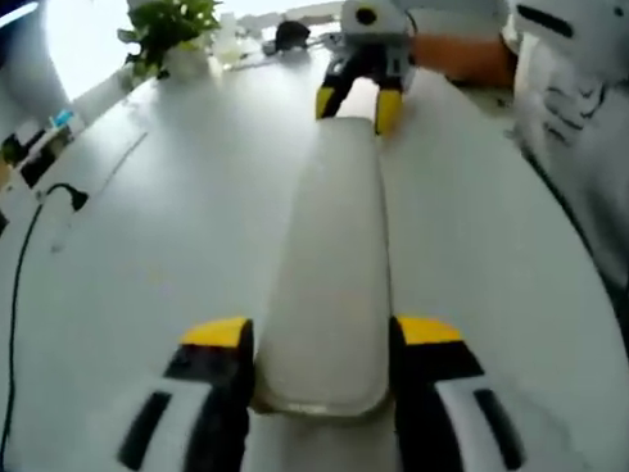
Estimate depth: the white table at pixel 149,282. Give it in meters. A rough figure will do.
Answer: 0.18 meters
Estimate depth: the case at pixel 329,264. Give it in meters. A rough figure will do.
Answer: 0.14 meters
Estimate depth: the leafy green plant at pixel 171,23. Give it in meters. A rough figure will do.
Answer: 0.62 meters
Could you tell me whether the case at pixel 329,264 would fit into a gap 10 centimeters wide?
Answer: yep
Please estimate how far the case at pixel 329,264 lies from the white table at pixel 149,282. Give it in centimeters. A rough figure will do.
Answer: 15 centimeters
